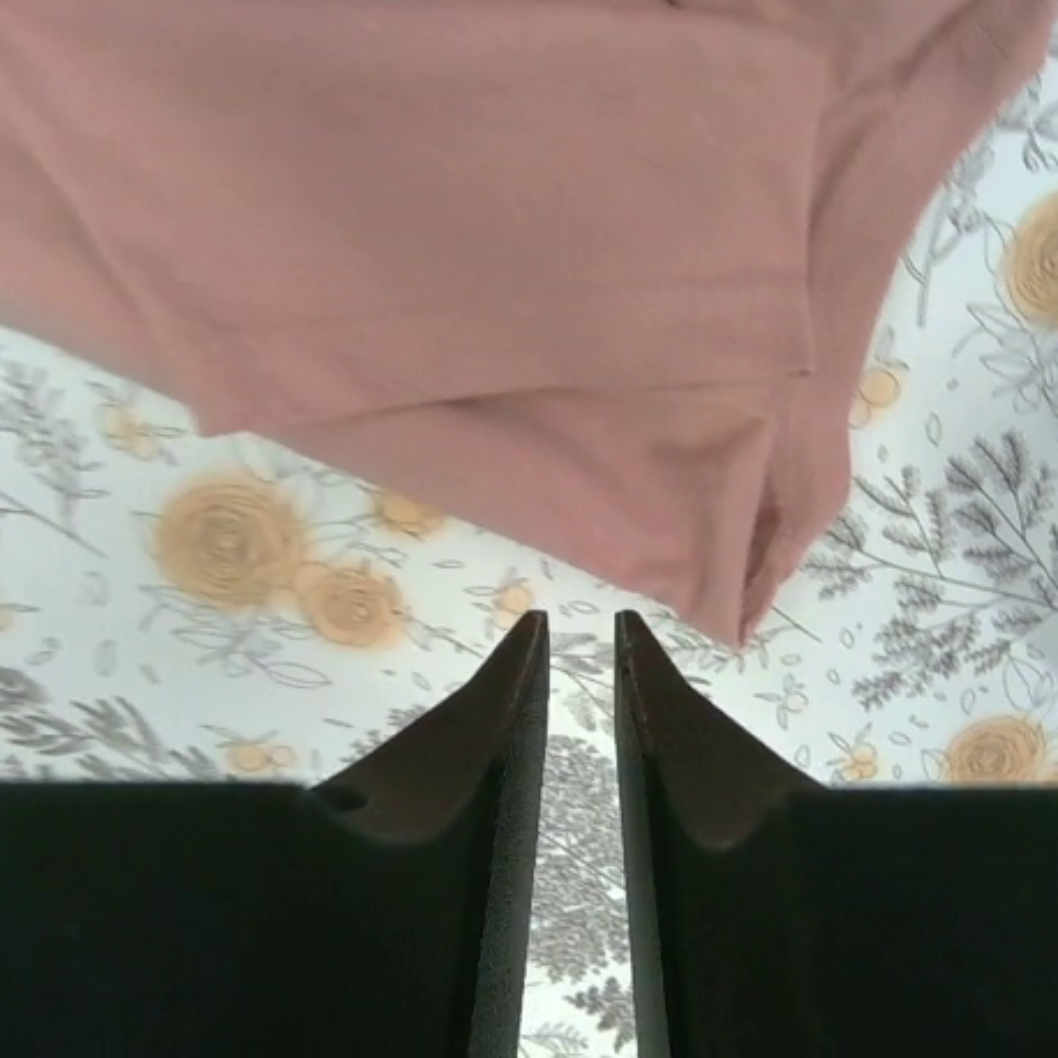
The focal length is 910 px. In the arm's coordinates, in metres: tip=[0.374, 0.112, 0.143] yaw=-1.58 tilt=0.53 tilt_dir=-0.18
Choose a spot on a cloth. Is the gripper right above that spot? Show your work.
Cloth: at (523, 232)
Spot straight below the gripper: (543, 442)
Gap right in the picture ≈ -0.005 m
Gap up in the picture ≈ 0.058 m
Picture right, in the arm's axes = (cos(yaw), sin(yaw)) = (cos(-1.58), sin(-1.58)) = (-0.009, -1.000)
Picture up, in the arm's axes = (-sin(yaw), cos(yaw)) = (1.000, -0.009)
Move = gap right × picture right + gap up × picture up = -0.005 × (-0.009, -1.000) + 0.058 × (1.000, -0.009) = (0.058, 0.004) m
New position = tip + move = (0.374, 0.112) + (0.058, 0.004) = (0.432, 0.116) m
Length of the move = √(0.058² + 0.004²) = 0.058 m
Lined up (within 0.02 m)? 0.058 ≥ 0.02, so no
